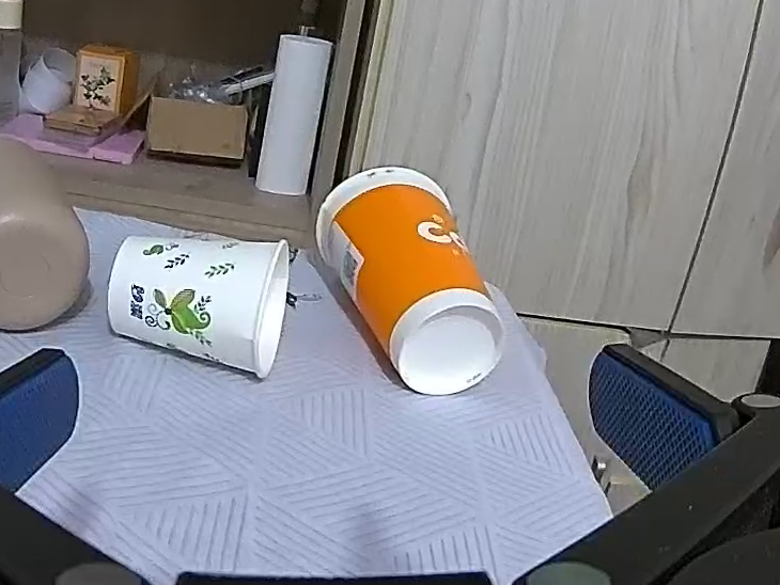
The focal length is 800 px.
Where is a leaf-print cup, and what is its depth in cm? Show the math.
Position in the image: (213, 299)
Endpoints: (108, 296), (284, 311)
Span in pixels = sqrt((284 - 108)**2 + (311 - 296)**2) = 177 px
True span ~ 8.8 cm
Depth = focal length * true span / span in pixels = 800 * 8.8 / 177 = 39.8 cm
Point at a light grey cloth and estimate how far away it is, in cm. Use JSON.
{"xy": [320, 468], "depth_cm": 33.5}
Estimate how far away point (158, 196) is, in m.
0.849
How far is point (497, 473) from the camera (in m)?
0.349
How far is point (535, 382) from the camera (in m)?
0.439
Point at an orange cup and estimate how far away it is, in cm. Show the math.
Position in the image: (396, 251)
Endpoints: (361, 313), (465, 246)
Span in pixels = sqrt((465 - 361)**2 + (313 - 246)**2) = 124 px
True span ~ 6.8 cm
Depth = focal length * true span / span in pixels = 800 * 6.8 / 124 = 43.9 cm
